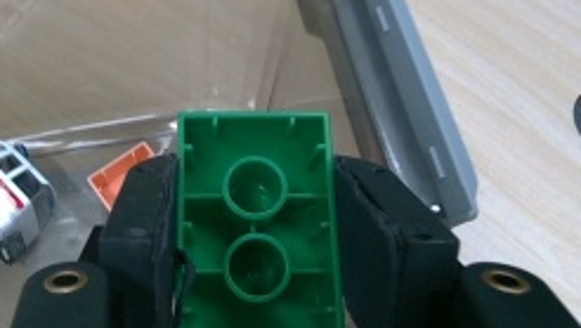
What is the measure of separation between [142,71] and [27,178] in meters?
0.096

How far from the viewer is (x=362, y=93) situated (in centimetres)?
14.0

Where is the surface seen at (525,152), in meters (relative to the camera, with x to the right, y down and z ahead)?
(0.120, -0.006, 0.287)

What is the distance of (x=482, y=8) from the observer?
0.325 metres

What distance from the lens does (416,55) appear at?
0.549ft

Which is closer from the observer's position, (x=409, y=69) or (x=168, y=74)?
(x=409, y=69)

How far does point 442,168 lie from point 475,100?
0.158 m

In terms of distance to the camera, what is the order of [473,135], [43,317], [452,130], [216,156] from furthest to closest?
[473,135] → [452,130] → [216,156] → [43,317]

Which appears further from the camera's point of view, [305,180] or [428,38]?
[428,38]

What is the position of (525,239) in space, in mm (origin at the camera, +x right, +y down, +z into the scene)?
(112, 37, 267)

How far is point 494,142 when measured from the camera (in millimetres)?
288

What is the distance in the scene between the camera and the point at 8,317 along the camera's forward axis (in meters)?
0.221

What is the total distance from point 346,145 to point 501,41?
20.3 cm

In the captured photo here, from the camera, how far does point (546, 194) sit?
10.96 inches

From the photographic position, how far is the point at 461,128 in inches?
11.38

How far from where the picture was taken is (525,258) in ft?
0.864

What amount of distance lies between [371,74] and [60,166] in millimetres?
178
